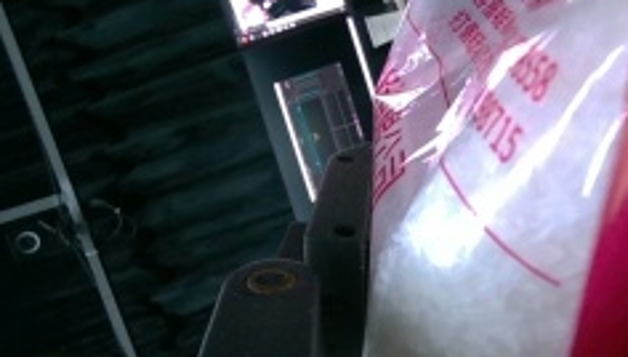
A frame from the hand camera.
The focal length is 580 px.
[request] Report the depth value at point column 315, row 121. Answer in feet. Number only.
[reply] 6.7
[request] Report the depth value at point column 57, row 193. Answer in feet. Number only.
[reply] 9.6
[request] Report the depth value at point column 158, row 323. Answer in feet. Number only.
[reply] 9.7
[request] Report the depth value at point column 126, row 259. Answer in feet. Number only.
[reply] 9.6
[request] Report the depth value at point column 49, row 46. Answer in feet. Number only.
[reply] 9.3
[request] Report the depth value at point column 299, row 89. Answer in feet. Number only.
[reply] 6.7
